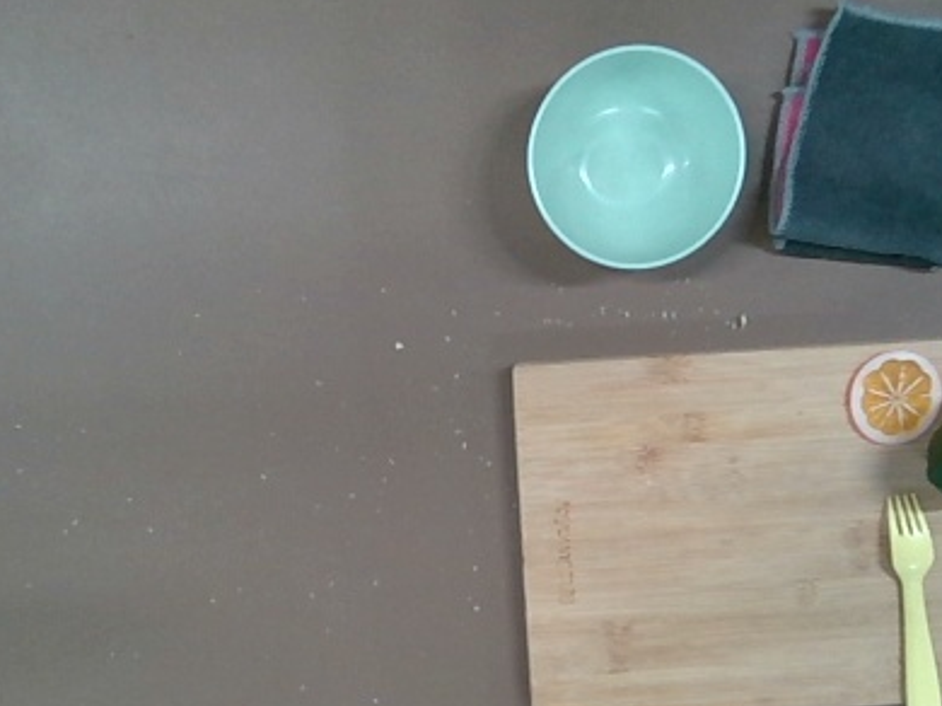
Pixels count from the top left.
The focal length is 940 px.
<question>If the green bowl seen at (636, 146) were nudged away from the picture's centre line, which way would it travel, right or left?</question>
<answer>right</answer>
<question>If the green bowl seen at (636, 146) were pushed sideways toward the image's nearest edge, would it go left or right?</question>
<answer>right</answer>
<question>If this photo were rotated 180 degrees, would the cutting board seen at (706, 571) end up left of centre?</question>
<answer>yes</answer>
